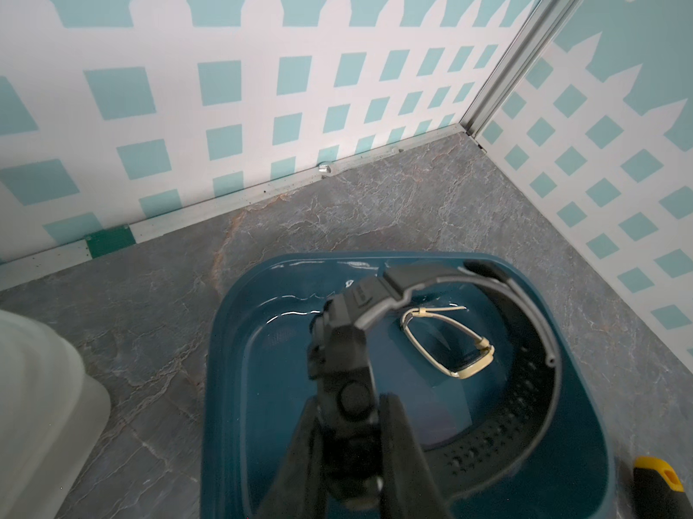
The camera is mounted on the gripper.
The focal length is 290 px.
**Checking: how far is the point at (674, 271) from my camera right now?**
38.7 cm.

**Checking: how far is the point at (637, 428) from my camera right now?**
28.5 cm.

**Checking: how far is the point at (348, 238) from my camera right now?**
28.8 cm.

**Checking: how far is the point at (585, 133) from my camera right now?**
40.9 cm.

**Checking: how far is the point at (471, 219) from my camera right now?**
35.7 cm.

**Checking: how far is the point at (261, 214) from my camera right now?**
27.2 cm.

